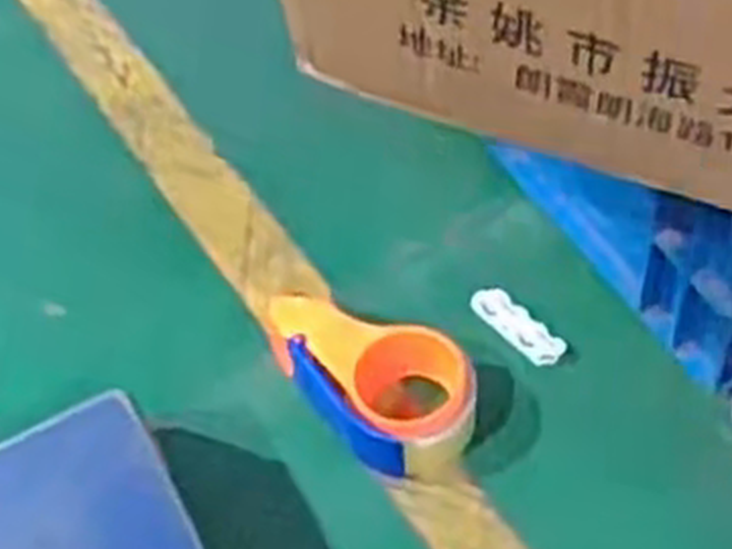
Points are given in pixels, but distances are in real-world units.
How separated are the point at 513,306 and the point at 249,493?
0.795 ft

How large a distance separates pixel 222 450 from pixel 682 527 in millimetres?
332

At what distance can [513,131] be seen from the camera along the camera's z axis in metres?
0.724

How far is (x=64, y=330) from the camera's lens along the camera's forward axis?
1.070 metres

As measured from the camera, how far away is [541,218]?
3.334ft

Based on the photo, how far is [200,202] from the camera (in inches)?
43.36

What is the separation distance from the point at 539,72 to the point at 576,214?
43.6cm

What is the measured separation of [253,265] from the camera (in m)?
1.067

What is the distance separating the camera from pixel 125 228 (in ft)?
3.703

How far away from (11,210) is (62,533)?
15.22 inches

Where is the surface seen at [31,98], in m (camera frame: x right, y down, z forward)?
(-0.291, -0.153, 1.205)

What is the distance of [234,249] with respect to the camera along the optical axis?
1.079 m

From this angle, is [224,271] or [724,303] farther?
[224,271]

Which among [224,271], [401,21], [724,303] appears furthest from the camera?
[224,271]

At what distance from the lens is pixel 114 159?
46.21 inches

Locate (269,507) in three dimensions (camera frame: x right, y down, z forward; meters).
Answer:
(-0.067, 0.164, 0.936)

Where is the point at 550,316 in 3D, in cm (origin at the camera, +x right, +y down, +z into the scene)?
(14.1, 3.2, 100.4)

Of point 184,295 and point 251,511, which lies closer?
point 251,511

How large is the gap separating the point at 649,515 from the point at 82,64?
0.628 m

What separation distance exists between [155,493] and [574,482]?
0.993 feet

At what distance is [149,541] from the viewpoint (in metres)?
0.824

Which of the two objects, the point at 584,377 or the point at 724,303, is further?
the point at 584,377

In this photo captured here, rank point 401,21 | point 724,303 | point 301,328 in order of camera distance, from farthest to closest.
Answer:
point 301,328 > point 724,303 > point 401,21
